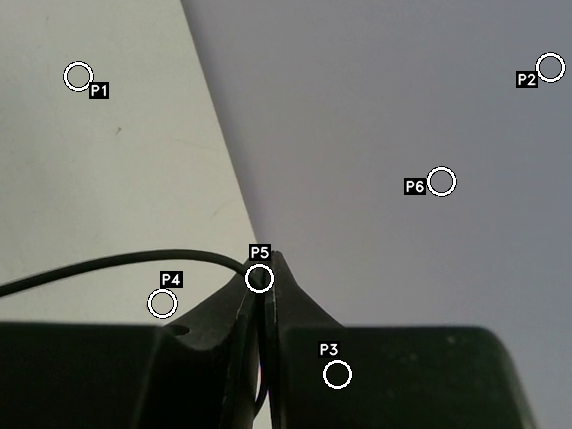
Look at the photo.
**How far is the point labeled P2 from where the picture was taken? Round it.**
36 centimeters.

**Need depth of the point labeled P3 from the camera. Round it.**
3 centimeters.

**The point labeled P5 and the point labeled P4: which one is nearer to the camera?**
The point labeled P5.

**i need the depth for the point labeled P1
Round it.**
40 centimeters.

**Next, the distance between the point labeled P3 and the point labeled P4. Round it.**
46 centimeters.

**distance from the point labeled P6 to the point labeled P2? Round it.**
15 centimeters.

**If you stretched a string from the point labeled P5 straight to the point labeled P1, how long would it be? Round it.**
39 centimeters.

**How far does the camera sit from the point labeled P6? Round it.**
45 centimeters.

